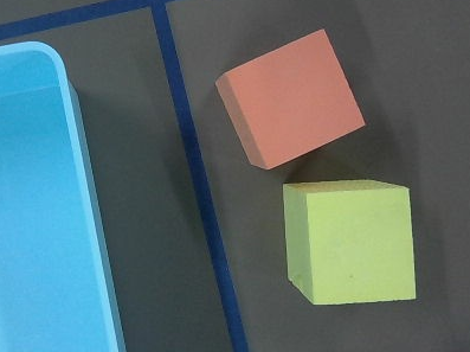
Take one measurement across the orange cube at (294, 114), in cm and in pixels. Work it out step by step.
Actual span ≈ 6.2 cm
Edges: (267, 52), (311, 150)
Span in pixels = √((311 - 267)² + (150 - 52)²) = 107 px
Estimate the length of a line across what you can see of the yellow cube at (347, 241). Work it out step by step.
Actual span ≈ 7.9 cm
Edges: (286, 245), (412, 238)
Span in pixels = √((412 - 286)² + (245 - 238)²) = 126 px
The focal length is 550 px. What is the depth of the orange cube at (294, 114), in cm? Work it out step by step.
Depth = focal length · actual span / span in pixels = 550 · 6.2 / 107 = 31.9 cm
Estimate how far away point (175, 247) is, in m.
0.368
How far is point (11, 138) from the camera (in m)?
0.360
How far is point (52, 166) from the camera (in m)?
0.362
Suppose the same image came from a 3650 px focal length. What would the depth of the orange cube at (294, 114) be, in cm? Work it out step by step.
Depth = focal length · actual span / span in pixels = 3650 · 6.2 / 107 = 211.5 cm
